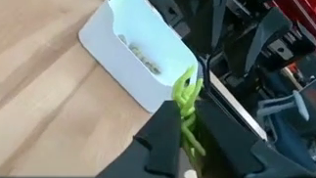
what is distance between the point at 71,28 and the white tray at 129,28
Somewhere around 12.7 cm.
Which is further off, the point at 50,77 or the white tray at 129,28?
The white tray at 129,28 is more distant.
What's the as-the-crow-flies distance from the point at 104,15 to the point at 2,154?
23.6 cm or so.
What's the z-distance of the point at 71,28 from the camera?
The camera is 48.8 cm from the point at 71,28.
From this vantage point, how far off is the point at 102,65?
The camera is 49.5 cm from the point at 102,65.
